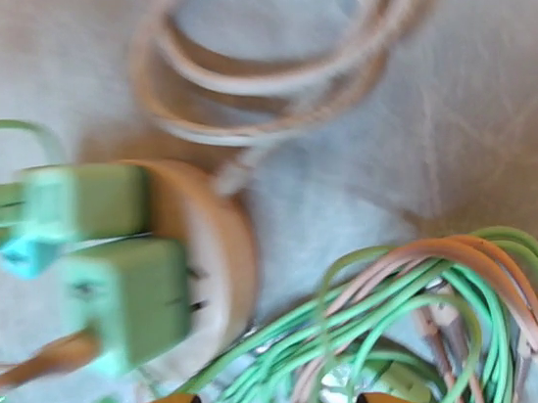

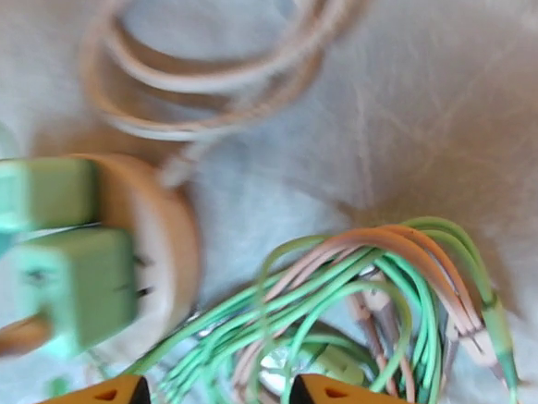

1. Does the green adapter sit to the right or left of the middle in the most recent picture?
left
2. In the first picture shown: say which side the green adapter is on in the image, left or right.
left
